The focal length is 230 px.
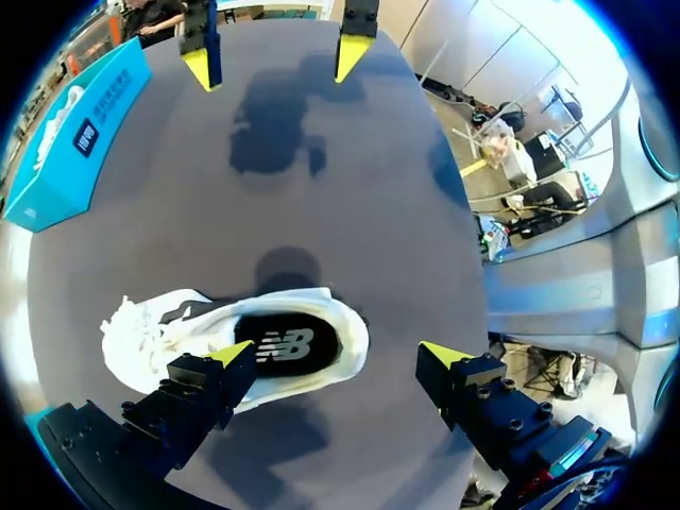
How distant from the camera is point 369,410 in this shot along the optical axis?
229 mm

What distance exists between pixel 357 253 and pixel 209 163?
22.8cm

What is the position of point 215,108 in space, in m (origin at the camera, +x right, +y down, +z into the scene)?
(-0.198, -0.242, 0.259)

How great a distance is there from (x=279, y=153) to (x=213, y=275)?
176 mm

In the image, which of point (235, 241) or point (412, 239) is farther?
point (412, 239)

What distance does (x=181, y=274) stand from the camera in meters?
0.212

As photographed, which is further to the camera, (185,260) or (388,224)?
(388,224)

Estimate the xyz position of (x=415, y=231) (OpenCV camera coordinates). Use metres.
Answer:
(0.104, -0.039, 0.287)

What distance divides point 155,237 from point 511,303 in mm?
770

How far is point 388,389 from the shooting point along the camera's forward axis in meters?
0.239

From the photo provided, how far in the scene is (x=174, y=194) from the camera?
225mm

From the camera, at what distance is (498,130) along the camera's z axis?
54.85 inches

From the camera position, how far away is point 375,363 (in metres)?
0.242

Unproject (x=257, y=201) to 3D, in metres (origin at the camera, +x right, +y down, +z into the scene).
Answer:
(-0.096, -0.070, 0.248)

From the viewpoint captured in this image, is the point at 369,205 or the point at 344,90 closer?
the point at 369,205

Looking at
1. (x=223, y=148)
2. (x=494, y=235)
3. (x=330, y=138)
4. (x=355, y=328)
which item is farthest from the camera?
(x=494, y=235)

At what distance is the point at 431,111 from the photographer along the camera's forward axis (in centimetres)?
35.9

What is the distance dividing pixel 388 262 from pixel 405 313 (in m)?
0.066

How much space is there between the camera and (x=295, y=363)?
179 mm

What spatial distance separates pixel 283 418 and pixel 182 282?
7.63 inches

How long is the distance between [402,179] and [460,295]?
188mm

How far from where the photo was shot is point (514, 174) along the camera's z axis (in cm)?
143.8

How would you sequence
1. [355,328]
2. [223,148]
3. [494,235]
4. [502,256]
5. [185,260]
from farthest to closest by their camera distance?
[494,235] > [502,256] > [223,148] > [185,260] > [355,328]
